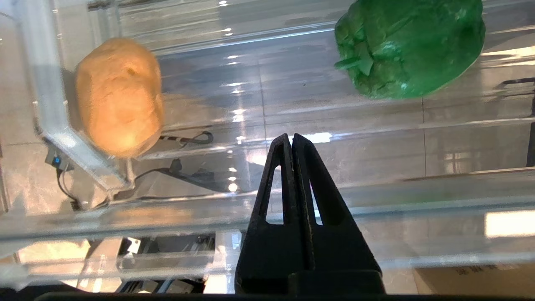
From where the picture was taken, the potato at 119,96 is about 20 centimeters away.
